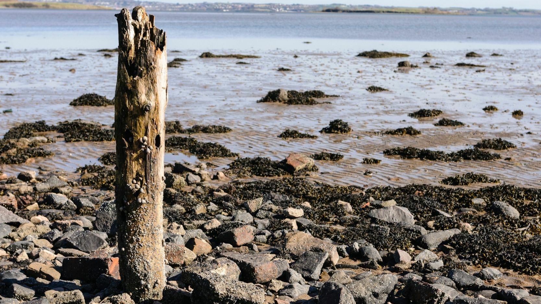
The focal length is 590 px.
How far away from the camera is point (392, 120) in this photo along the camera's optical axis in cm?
2156

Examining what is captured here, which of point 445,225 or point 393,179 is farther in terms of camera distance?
point 393,179

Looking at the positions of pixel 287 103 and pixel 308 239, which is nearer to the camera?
pixel 308 239

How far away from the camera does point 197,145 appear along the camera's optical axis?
676 inches

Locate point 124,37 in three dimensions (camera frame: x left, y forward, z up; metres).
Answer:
(1.62, 6.53, 1.28)

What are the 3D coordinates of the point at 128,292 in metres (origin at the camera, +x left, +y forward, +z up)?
(1.67, 6.87, -1.64)

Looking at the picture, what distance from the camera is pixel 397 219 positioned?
1105cm

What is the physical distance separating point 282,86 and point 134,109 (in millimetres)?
24636

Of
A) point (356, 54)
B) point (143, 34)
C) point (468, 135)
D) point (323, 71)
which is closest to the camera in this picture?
point (143, 34)

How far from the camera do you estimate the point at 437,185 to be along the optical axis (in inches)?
542

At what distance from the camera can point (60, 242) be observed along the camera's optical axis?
29.8 ft

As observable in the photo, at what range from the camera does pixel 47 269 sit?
25.0 feet

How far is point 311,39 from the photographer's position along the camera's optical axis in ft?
251

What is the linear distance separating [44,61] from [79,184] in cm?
3258

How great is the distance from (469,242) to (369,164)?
5952 mm

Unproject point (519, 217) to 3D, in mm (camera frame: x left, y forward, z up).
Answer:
(-4862, 11447, -1283)

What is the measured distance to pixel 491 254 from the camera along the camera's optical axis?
9.39m

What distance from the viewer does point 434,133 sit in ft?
63.8

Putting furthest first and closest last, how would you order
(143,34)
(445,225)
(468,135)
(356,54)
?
(356,54), (468,135), (445,225), (143,34)

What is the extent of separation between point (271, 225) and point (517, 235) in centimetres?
440

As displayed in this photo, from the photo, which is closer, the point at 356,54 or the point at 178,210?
the point at 178,210

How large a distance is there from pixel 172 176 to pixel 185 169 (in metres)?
1.05

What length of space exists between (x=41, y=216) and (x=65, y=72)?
27.5 meters
